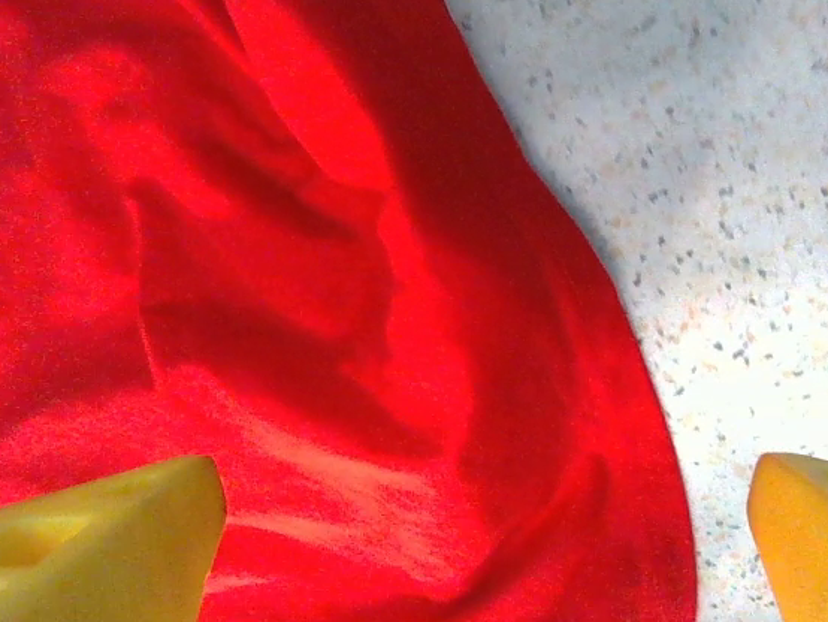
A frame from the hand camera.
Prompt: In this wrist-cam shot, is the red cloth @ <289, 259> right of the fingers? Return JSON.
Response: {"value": false}

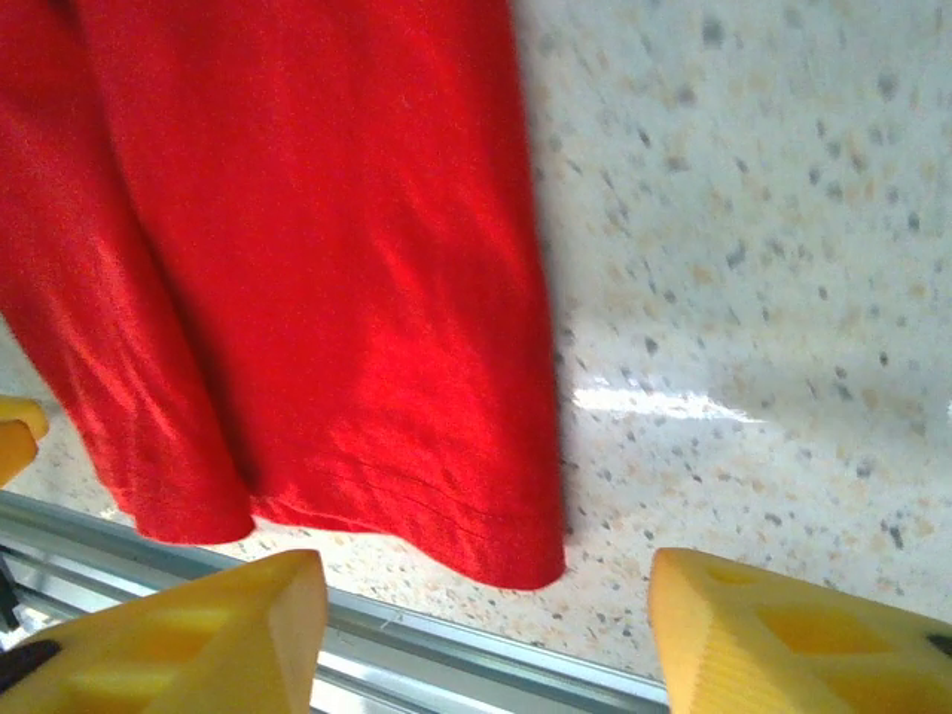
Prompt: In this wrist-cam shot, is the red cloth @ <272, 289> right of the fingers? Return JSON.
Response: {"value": false}

